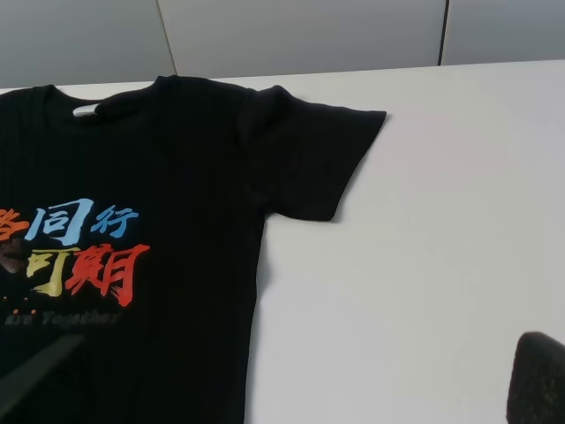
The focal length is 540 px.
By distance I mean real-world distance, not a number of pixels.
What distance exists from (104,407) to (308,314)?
16.6 centimetres

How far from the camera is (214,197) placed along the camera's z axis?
0.532 m

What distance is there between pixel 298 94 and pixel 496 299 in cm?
33.4

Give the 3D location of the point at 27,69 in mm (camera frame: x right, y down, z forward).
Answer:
(-384, -217, 813)

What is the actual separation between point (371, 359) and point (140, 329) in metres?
0.185

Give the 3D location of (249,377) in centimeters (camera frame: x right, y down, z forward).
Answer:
(-2.6, 12.1, 40.1)

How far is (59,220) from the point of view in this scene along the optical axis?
529 mm

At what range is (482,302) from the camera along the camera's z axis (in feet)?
1.401

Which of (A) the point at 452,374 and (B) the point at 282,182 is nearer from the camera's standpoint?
(A) the point at 452,374

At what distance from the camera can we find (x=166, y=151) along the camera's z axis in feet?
1.921

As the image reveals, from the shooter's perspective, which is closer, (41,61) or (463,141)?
(463,141)

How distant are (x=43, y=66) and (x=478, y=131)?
62.6cm

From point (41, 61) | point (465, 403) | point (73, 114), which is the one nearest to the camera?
point (465, 403)

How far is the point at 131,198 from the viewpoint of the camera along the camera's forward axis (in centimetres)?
54.2

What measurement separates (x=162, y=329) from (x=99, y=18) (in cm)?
50.7

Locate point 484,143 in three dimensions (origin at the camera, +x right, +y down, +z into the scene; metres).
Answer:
(0.203, -0.072, 0.550)

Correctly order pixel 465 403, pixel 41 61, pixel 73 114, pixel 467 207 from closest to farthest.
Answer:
pixel 465 403 → pixel 467 207 → pixel 73 114 → pixel 41 61

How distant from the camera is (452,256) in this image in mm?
459

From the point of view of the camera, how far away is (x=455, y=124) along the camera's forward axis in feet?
1.890

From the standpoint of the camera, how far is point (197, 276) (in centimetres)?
46.7

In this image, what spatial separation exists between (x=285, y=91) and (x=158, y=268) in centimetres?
26.3

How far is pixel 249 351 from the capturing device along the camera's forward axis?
1.359 feet
